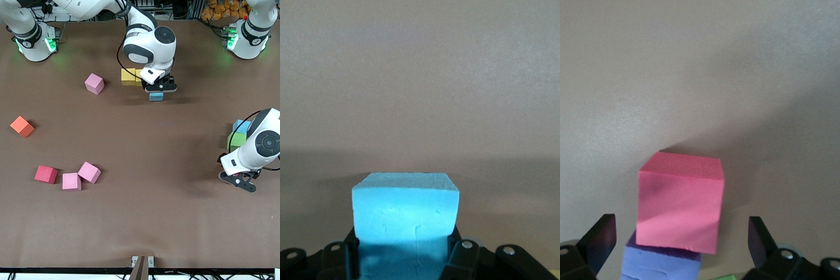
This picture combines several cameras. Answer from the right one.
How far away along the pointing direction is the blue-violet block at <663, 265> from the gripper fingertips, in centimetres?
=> 0.5 centimetres
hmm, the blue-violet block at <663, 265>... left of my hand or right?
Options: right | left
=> left
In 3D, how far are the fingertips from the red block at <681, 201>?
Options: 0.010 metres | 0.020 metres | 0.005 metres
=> 0.020 metres
